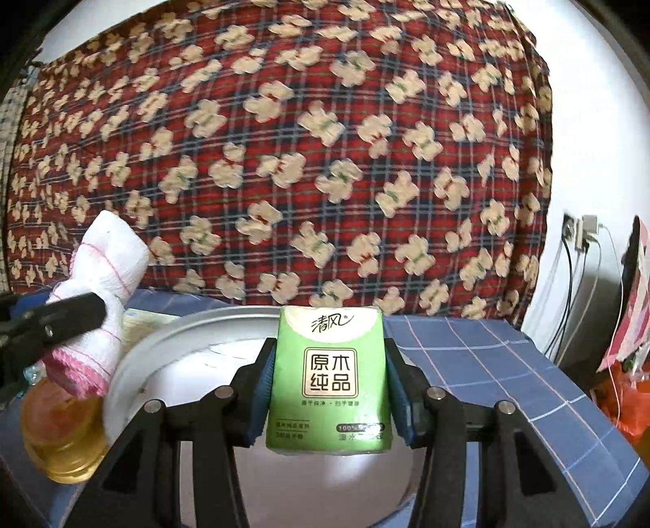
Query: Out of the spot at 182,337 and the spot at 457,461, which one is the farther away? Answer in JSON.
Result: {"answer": "spot at 182,337"}
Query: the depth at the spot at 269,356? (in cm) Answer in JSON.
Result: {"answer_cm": 9.9}
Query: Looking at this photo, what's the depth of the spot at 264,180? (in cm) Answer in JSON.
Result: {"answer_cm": 37.3}
